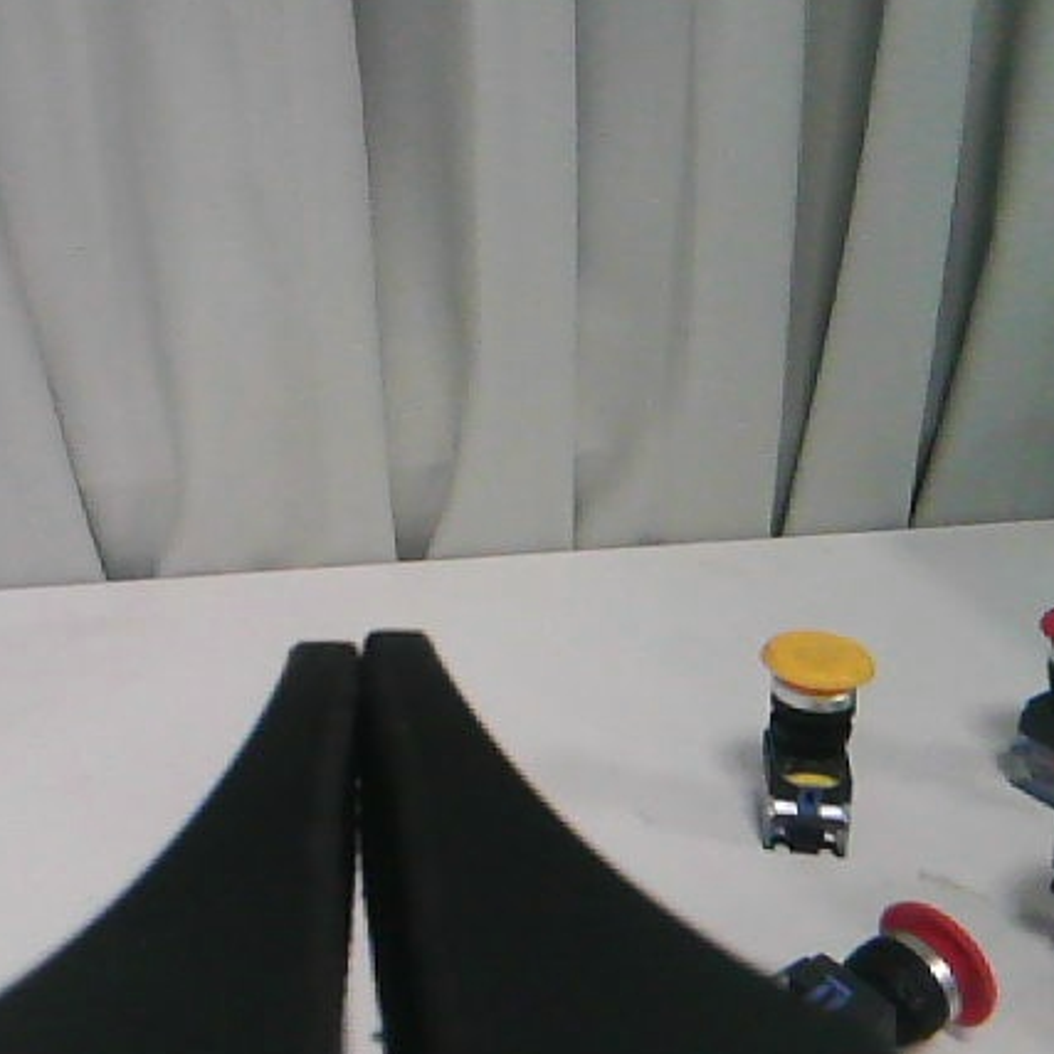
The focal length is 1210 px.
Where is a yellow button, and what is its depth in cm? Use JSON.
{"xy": [823, 665], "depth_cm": 43.0}
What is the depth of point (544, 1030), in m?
0.062
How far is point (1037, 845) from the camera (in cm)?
45.9
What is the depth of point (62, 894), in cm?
44.7
